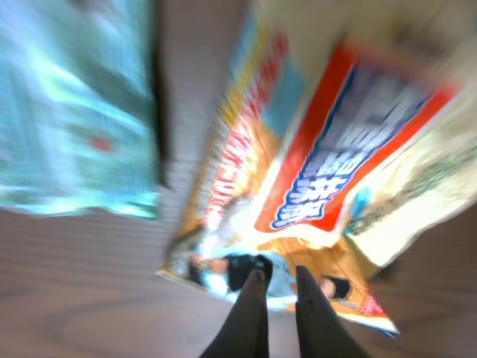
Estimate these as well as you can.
how much to move the arm left or right and up or down so it lines up with the teal packet
(in cm)
Answer:
Left 7.5 cm and up 3.8 cm.
What's the camera's distance to the teal packet? (in cm)
Answer:
11.1 cm.
